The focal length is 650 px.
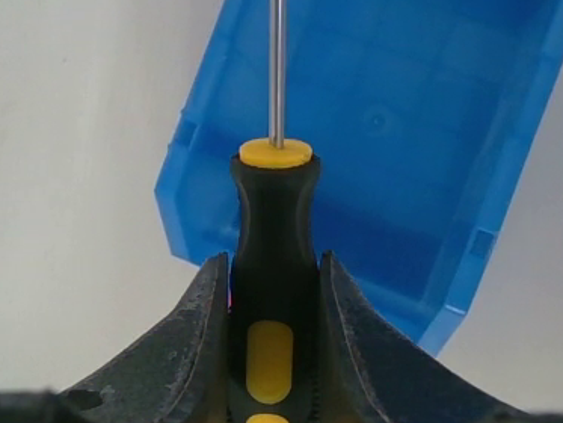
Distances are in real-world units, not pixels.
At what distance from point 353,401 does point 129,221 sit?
366mm

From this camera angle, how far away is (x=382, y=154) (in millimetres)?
392

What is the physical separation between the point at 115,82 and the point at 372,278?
0.689 ft

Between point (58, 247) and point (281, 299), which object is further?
point (58, 247)

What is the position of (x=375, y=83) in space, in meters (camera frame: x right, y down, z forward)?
(0.057, -0.077, 0.393)

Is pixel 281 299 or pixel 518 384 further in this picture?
pixel 518 384

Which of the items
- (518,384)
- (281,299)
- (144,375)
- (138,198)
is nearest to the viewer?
(144,375)

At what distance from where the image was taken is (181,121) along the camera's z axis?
30.2cm

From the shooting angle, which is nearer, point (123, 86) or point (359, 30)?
point (359, 30)

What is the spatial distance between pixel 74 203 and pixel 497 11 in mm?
293

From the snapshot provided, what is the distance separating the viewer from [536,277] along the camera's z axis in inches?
14.78

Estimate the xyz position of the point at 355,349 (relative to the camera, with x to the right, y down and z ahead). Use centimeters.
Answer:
(1.1, 2.0, 9.3)

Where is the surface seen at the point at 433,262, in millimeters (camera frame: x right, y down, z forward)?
(90, 30, 384)

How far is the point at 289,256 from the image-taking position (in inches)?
5.01

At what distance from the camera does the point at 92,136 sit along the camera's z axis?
0.432 m

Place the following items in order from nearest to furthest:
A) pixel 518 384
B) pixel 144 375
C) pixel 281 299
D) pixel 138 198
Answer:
pixel 144 375
pixel 281 299
pixel 518 384
pixel 138 198

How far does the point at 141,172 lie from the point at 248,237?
31.1cm

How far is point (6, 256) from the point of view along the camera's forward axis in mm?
444

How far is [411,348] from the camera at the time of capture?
9.4cm

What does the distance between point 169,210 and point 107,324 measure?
150 millimetres

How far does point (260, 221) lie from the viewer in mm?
126

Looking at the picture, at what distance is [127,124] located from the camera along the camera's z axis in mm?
427

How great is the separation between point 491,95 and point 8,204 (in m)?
0.322
